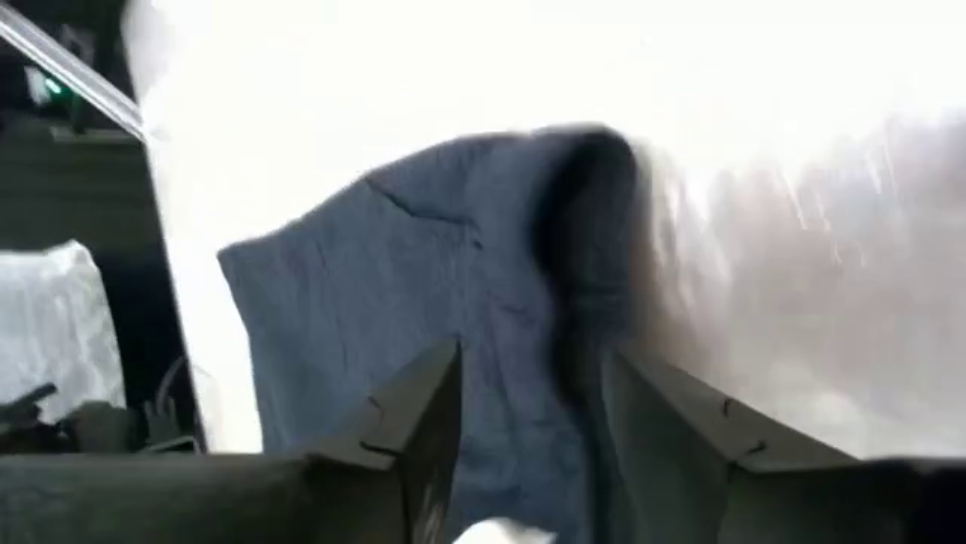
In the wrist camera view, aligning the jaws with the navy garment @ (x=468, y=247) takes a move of 1.7 cm to the left and 0.1 cm up.
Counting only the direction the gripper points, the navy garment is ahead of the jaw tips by 8.1 cm.
